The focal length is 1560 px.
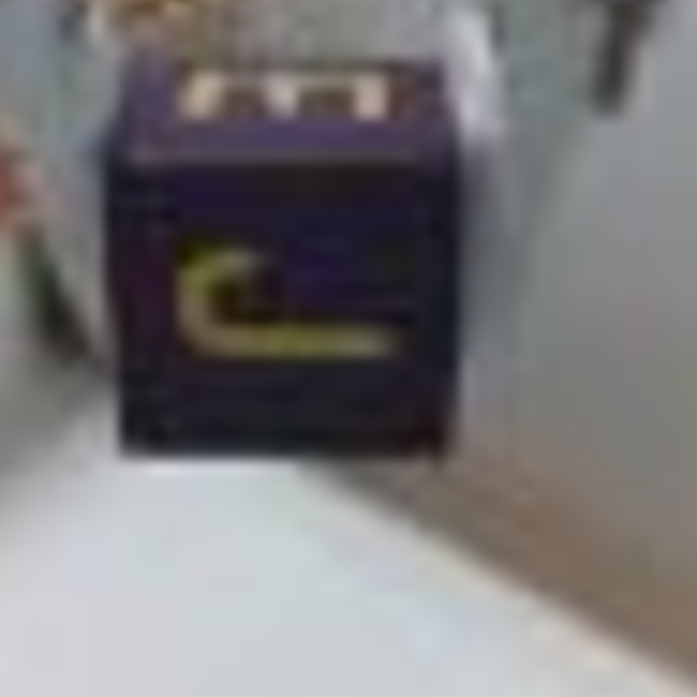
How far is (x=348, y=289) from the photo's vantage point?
0.167 meters

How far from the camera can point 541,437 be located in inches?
18.24

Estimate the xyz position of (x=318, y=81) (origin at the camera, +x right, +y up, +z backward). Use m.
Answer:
(-0.003, 0.030, -0.175)

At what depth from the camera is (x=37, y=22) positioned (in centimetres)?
14.9

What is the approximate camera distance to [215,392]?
0.174 meters

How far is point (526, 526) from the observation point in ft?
1.557

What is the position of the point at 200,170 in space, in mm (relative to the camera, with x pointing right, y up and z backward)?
(-15, 18, -159)

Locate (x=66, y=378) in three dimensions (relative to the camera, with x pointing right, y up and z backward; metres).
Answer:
(-0.081, -0.008, -0.447)

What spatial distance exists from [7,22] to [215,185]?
26 millimetres

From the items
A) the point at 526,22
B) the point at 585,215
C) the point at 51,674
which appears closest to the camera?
the point at 526,22

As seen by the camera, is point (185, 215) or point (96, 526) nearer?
point (185, 215)

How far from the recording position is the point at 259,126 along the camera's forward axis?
0.542 ft

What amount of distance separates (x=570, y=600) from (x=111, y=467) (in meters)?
0.145

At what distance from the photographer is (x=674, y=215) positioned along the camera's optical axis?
402 millimetres

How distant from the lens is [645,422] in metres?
0.437

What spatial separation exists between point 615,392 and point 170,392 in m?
0.282

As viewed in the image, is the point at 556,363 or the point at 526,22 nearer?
the point at 526,22

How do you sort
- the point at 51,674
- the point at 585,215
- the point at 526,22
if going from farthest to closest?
the point at 585,215
the point at 51,674
the point at 526,22

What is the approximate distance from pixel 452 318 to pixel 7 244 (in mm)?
276

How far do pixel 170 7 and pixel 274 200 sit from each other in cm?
25.3

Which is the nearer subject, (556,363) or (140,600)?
(140,600)

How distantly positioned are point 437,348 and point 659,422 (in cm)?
27.4

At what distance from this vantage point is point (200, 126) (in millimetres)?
165
